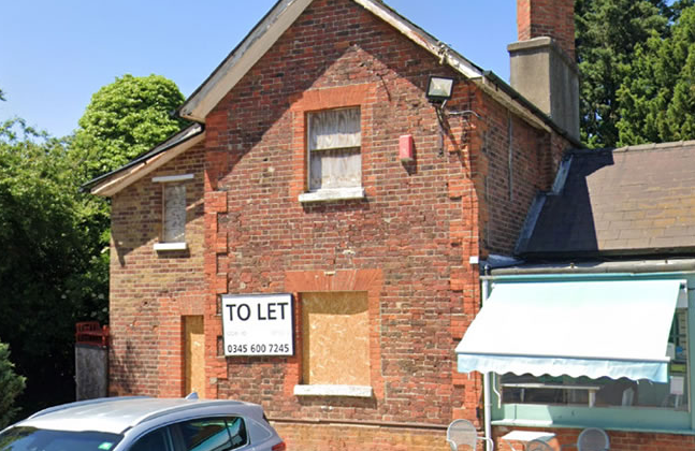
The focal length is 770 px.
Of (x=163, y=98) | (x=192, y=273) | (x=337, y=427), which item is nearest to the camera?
(x=337, y=427)

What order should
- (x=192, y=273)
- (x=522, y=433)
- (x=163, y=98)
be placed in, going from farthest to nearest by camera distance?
(x=163, y=98) → (x=192, y=273) → (x=522, y=433)

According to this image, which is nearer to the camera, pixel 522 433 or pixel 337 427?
pixel 522 433

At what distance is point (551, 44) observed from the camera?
1453cm

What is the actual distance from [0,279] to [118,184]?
12.8 ft

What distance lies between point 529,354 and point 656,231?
13.2 feet

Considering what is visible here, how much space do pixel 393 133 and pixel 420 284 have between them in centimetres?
229

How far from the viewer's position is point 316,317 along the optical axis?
12.0m

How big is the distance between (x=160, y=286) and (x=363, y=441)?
208 inches

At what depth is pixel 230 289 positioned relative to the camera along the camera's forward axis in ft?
41.3

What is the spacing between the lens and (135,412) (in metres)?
6.57

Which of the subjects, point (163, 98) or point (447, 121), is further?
point (163, 98)

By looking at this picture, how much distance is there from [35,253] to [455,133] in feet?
35.2

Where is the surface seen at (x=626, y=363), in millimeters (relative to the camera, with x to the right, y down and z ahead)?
(3075, 1518, 8299)

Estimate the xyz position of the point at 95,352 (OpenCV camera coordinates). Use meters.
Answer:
(-4.89, 2.48, 15.08)

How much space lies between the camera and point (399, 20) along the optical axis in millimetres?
11448

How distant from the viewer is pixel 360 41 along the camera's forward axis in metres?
11.9

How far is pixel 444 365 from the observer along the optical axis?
10.9 meters

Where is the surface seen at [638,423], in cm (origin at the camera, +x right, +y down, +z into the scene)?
(376, 255, 968)

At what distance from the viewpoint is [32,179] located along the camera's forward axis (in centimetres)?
1650

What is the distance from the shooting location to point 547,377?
10498 millimetres

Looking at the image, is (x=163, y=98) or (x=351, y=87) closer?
(x=351, y=87)

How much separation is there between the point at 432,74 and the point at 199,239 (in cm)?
546
